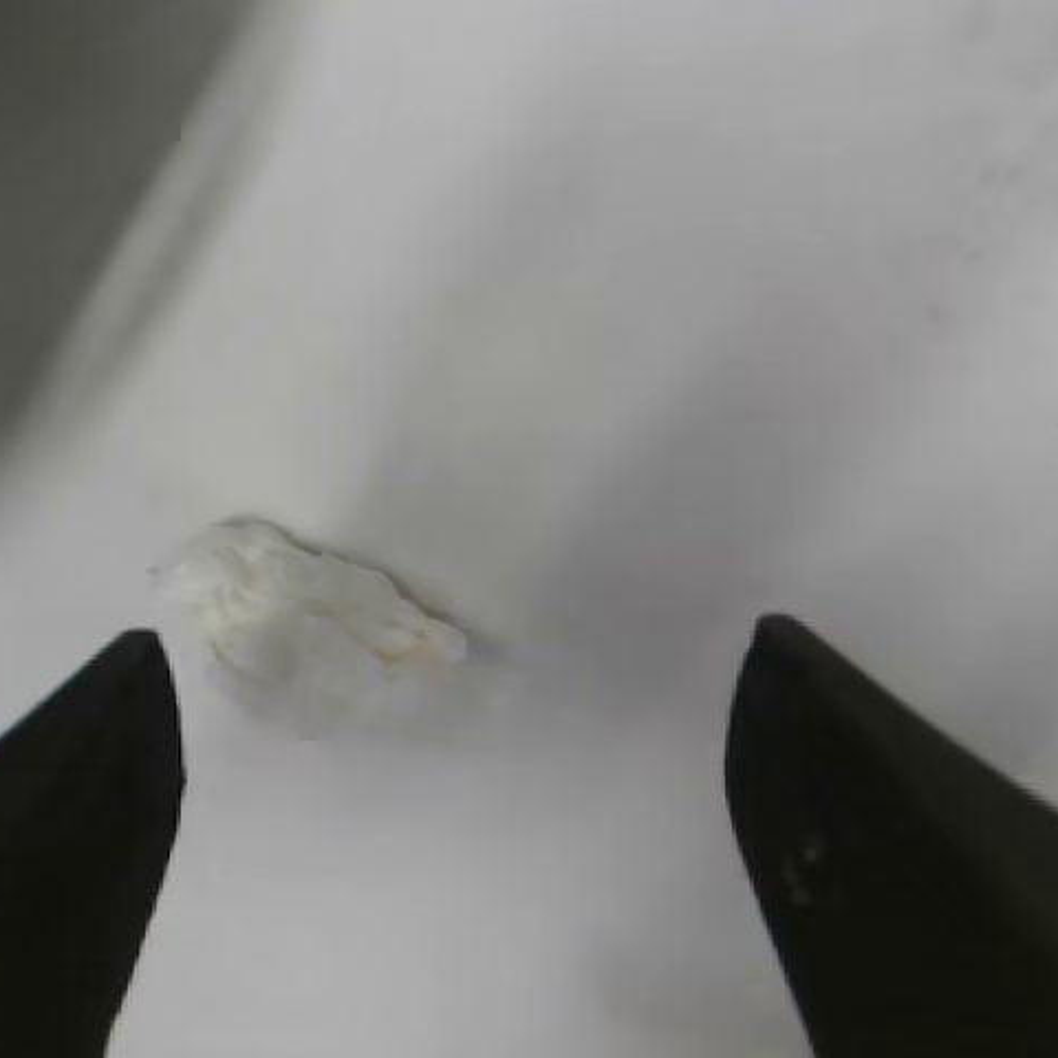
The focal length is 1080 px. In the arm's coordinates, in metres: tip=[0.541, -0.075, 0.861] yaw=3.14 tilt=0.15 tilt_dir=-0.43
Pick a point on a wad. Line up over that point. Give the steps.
Wad: at (311, 620)
Where the gripper would land: (511, 456)
Gap right in the image ≈ -0.040 m
Gap up in the image ≈ -0.036 m
Image right, in the arm's axes = (cos(yaw), sin(yaw)) = (cos(3.14), sin(3.14)) = (-1.000, 0.002)
Image up, in the arm's axes = (-sin(yaw), cos(yaw)) = (-0.002, -1.000)
Move = gap right × image right + gap up × image up = -0.040 × (-1.000, 0.002) + (-0.036) × (-0.002, -1.000) = (0.040, 0.036) m
New position = tip + move = (0.541, -0.075) + (0.040, 0.036) = (0.581, -0.039) m
Distance to move = √(0.040² + 0.036²) = 0.054 m
Lined up before the move (within 0.02 m)? 0.054 ≥ 0.02, so no
